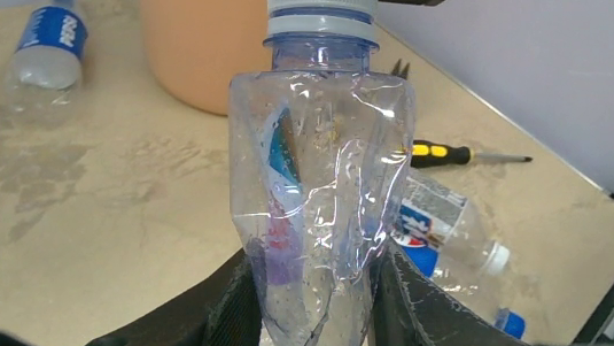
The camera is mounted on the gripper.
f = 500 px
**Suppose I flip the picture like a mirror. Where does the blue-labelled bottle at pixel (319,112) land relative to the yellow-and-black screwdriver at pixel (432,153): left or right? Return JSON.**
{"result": "right"}

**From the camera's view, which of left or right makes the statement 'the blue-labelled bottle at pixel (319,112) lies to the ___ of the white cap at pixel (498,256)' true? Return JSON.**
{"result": "left"}

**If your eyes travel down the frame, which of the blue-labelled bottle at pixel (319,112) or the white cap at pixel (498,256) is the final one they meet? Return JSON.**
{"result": "the white cap"}

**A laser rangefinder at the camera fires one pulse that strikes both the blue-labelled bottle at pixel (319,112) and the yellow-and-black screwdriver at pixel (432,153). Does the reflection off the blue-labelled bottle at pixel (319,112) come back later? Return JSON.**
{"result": "no"}

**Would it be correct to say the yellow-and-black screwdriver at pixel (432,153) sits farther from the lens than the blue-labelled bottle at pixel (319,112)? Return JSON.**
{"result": "yes"}

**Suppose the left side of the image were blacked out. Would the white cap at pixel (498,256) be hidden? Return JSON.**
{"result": "no"}

